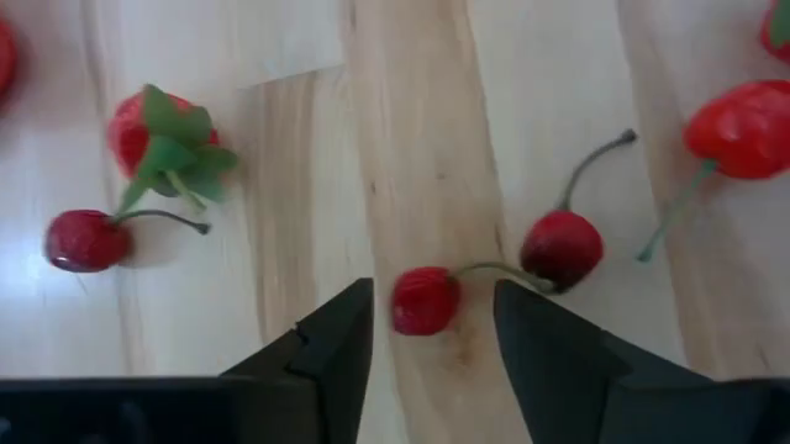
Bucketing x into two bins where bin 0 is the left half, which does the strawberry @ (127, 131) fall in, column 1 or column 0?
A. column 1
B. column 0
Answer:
B
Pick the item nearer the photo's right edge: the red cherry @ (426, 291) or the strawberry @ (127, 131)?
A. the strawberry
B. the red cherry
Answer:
B
